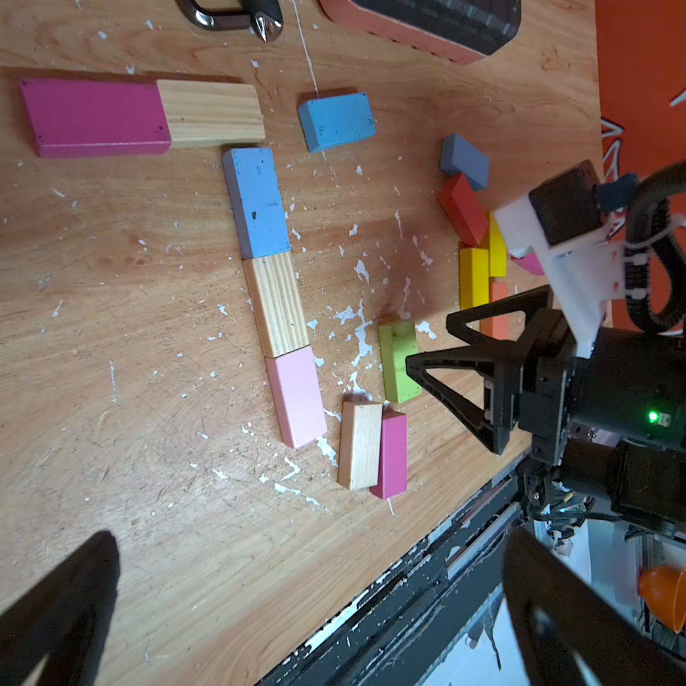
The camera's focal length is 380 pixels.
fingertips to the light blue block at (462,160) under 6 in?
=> no
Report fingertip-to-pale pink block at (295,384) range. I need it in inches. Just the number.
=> 6.3
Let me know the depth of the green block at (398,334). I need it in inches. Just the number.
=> 12.3
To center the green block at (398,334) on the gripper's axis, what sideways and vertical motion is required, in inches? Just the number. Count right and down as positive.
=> [+2.8, +2.1]
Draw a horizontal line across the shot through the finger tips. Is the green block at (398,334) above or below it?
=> above
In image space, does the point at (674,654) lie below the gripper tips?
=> yes
